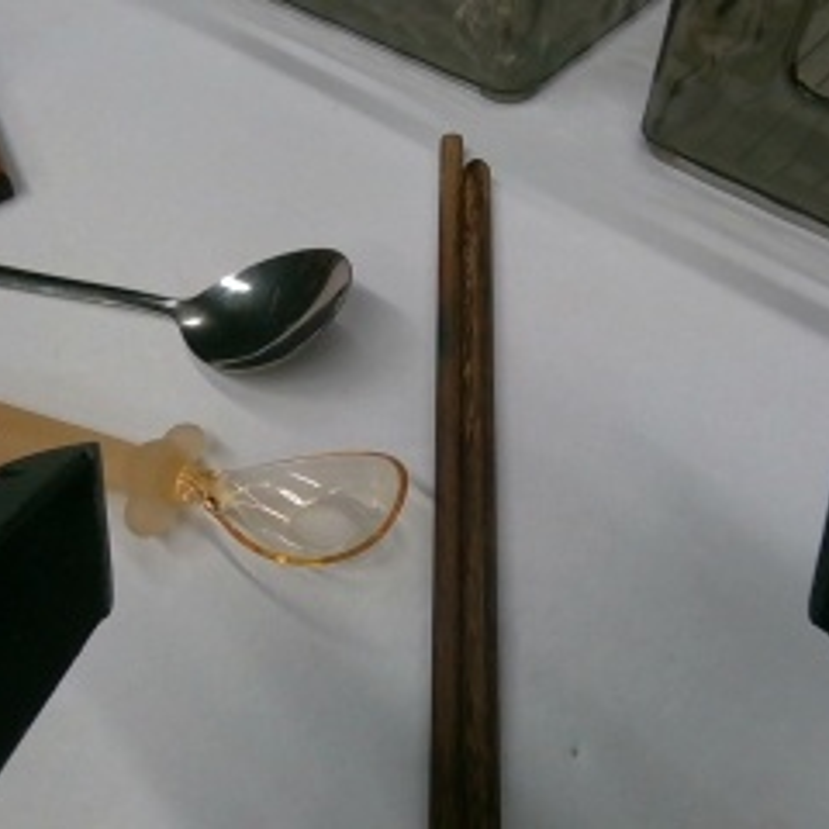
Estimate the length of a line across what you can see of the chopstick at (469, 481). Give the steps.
Physical size ≈ 1.1 cm
Edges: (436, 481), (492, 481)
Size in pixels = 492 − 436 = 56 px
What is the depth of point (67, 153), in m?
0.237
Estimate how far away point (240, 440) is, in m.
0.170
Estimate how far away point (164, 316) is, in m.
0.194
